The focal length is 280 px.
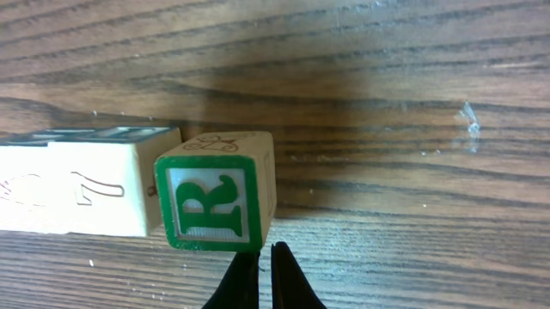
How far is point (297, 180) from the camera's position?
4.17 inches

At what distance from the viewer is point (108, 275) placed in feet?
0.44

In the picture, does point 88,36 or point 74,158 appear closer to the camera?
point 74,158

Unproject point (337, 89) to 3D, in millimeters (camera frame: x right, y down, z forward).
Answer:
(22, -22, 95)

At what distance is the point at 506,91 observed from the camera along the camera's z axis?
0.09 meters

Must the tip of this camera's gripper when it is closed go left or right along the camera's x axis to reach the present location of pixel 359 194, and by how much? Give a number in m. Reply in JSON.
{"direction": "right", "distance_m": 0.033}

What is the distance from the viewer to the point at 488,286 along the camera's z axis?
10.6 centimetres

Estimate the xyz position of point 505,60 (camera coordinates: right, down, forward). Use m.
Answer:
(0.072, -0.029, 0.085)

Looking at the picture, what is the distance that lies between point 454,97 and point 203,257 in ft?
0.38

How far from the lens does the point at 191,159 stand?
0.08 metres

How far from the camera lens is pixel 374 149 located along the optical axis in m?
0.10

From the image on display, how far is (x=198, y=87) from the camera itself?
10.2 cm

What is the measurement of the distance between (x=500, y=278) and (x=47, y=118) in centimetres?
19.0

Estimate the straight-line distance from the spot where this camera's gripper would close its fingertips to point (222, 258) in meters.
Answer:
0.04

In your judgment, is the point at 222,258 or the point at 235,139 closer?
the point at 235,139

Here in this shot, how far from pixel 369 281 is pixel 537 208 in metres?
0.06

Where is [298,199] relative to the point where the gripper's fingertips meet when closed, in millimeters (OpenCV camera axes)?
(10, -17, 13)

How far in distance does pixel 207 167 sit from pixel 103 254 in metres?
0.09

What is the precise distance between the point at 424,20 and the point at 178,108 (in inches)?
3.48

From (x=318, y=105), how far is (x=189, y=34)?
51 millimetres

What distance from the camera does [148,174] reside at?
0.282ft

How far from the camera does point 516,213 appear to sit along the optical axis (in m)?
0.10

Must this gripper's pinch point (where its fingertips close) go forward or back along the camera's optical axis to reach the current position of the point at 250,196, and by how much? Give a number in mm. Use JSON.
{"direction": "back", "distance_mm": 17}

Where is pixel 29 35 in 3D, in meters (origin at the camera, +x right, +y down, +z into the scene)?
(-0.093, -0.045, 0.106)
